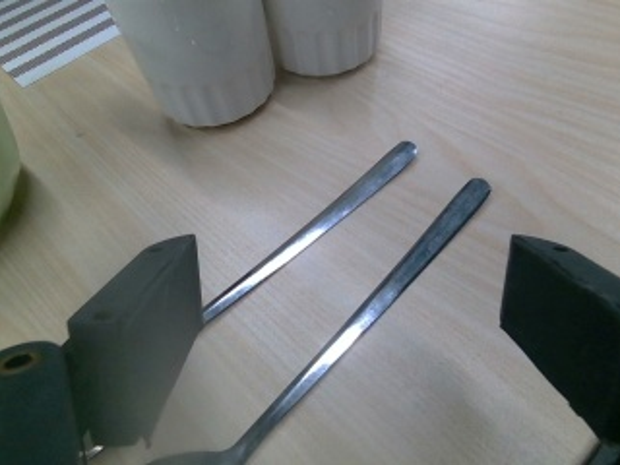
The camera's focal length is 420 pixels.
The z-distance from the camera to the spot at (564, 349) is 79 millimeters.
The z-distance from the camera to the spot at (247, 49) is 183 millimeters.
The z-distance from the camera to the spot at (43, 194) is 197 millimeters.
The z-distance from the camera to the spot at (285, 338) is 143 millimeters.
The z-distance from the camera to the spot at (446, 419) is 123 millimeters.
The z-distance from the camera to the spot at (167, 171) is 196 millimeters.
